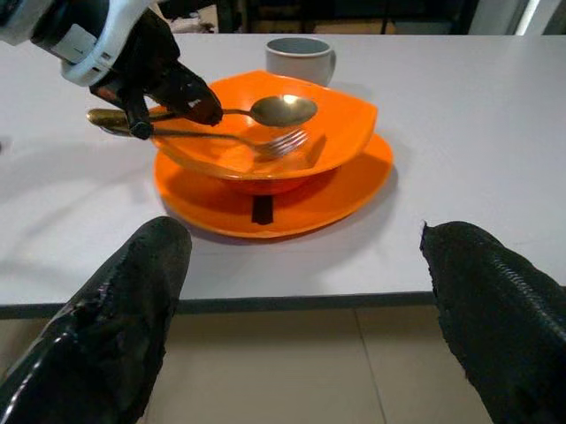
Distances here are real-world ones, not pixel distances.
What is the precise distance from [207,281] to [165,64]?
0.140 meters

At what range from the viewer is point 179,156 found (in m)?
0.253

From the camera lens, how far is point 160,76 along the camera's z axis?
21.9cm

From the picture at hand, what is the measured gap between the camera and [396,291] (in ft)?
0.770

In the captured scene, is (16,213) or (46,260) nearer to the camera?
(46,260)

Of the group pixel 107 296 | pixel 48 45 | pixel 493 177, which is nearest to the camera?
pixel 107 296

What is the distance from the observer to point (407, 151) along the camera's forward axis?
1.206 ft

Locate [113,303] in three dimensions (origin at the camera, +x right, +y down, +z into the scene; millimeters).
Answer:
(-29, 16, 61)

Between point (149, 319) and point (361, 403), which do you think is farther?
point (361, 403)

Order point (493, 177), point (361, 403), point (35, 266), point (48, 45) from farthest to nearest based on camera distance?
point (361, 403), point (493, 177), point (35, 266), point (48, 45)

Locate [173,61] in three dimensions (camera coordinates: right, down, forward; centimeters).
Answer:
(-6.8, -9.2, 22.1)

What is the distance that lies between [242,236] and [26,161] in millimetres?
247

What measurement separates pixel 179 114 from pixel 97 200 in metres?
0.110

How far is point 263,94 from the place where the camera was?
351 mm

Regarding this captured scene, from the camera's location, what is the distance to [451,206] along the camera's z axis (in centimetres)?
30.2

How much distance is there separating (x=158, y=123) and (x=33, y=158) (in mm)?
162

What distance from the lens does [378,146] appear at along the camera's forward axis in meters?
0.350

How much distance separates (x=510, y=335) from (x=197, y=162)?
217 mm

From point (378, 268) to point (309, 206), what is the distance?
0.074 m

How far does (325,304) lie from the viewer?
0.765 ft

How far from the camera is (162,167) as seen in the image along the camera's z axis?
30.9 cm

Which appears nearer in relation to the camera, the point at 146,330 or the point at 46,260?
the point at 146,330

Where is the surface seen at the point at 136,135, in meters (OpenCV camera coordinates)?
(-0.085, -0.043, 0.208)
